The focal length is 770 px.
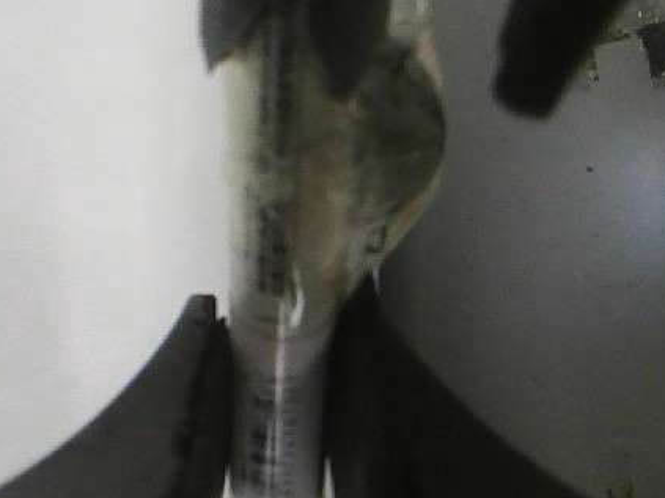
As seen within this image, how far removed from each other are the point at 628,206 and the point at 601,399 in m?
0.24

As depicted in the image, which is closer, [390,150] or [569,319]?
[390,150]

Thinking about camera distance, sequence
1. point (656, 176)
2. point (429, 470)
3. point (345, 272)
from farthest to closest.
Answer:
1. point (656, 176)
2. point (345, 272)
3. point (429, 470)

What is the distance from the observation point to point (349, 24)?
8.3cm

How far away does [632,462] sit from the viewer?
969mm

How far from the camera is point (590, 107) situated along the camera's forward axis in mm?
986

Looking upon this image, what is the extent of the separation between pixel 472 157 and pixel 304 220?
0.96 m

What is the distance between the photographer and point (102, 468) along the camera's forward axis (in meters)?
0.07

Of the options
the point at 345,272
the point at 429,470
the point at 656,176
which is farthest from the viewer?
the point at 656,176

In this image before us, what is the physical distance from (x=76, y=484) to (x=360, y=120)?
49 millimetres

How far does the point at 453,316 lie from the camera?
40.79 inches

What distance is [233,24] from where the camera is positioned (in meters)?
0.08

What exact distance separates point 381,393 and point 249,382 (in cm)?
2.2

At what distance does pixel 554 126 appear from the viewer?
100.0 cm

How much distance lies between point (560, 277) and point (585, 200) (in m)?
0.10

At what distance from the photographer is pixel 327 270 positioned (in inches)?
3.87

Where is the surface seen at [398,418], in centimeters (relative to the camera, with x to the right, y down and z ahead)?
(0.7, 1.9, 8.9)

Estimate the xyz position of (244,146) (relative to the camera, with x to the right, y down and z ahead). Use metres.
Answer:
(-0.010, -0.012, 0.091)

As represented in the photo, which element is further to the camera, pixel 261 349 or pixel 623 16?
pixel 623 16

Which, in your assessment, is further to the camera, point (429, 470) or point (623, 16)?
point (623, 16)

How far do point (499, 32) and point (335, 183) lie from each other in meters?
1.00

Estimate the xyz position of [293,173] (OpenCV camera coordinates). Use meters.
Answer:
(-0.005, -0.009, 0.090)

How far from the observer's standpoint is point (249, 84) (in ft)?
0.28
